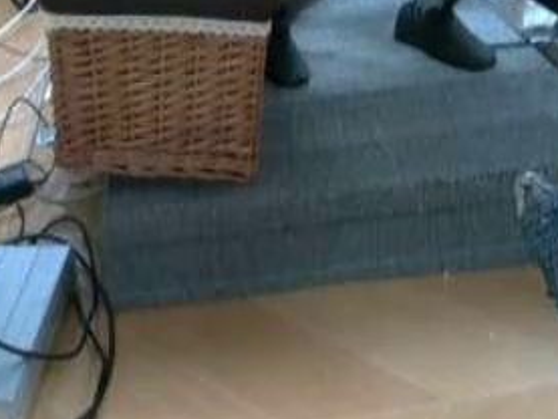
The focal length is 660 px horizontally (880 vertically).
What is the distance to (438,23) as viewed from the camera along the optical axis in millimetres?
1259

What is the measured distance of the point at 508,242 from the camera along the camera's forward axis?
3.322 feet

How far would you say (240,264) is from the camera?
95.1 centimetres

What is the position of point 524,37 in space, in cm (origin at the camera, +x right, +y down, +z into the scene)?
(45.4, -24.7, 131.9)

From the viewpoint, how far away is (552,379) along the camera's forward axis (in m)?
0.870

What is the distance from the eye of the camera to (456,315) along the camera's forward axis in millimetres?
948

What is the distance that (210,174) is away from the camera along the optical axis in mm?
954

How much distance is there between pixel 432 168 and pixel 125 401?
49.7 cm

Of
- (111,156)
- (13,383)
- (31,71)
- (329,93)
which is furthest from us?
(31,71)

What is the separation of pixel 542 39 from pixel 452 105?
14.90 inches

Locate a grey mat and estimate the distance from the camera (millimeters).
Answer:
[389,172], 981 millimeters

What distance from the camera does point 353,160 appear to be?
3.300 ft

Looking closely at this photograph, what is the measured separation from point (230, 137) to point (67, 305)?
0.306 metres

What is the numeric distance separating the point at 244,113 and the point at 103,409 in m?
0.358

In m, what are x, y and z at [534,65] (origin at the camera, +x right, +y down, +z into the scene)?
(0.435, -0.191, 1.217)

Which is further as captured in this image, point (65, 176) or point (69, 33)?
point (65, 176)

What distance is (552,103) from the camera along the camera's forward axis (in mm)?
1120

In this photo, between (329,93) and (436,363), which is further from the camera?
(329,93)

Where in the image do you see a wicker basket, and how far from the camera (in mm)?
(160, 71), 877 mm
